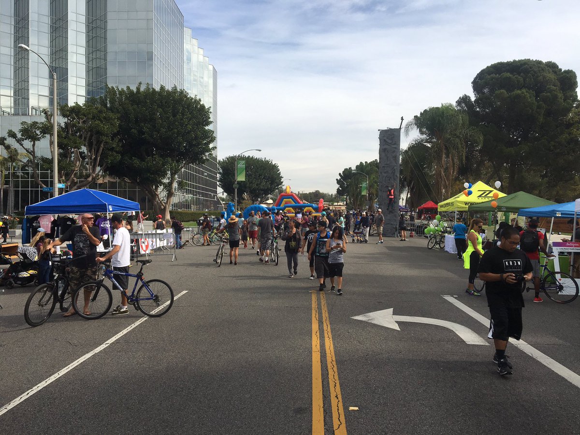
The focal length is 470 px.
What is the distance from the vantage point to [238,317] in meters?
7.90

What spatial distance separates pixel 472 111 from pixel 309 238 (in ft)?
146

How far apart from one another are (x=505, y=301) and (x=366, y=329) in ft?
7.69

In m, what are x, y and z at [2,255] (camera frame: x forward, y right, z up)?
(11.95, -7.38, -0.97)

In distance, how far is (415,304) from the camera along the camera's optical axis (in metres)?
9.21

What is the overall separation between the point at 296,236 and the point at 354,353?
22.7ft

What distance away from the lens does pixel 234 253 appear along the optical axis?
15406 mm

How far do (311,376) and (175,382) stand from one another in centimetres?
144

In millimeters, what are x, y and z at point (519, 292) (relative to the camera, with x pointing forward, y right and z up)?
(5348, 2634, -858)

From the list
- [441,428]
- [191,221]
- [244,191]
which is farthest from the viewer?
[244,191]

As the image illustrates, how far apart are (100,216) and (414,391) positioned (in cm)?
1515

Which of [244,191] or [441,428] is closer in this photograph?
[441,428]

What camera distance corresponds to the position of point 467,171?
4956cm

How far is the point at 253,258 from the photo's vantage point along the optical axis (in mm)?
17875

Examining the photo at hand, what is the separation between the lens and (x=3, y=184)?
43.6 meters

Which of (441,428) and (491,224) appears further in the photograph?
(491,224)

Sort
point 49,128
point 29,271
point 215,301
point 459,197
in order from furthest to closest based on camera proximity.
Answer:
point 49,128 → point 459,197 → point 29,271 → point 215,301

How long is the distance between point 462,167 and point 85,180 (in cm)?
3576

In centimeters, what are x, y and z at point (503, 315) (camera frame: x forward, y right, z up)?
(525, 241, -111)

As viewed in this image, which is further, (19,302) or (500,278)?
(19,302)

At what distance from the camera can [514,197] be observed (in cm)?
1806

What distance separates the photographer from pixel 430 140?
44656 mm

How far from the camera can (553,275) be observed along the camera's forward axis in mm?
10023
